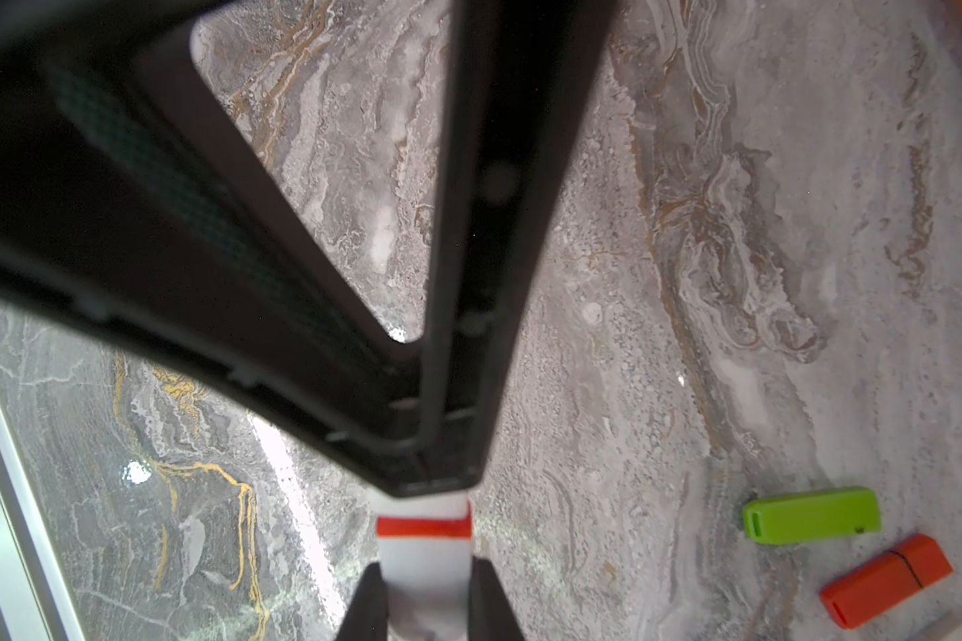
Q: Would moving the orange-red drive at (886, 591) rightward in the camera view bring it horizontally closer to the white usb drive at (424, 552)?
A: no
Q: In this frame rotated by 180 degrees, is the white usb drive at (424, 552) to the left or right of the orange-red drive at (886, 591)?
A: right
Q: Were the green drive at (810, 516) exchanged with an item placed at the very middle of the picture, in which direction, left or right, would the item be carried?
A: right
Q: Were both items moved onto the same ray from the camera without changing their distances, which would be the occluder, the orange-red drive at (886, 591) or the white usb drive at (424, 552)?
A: the white usb drive
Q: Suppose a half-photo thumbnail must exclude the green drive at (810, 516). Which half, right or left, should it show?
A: left
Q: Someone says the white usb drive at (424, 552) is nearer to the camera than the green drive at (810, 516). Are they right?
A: yes
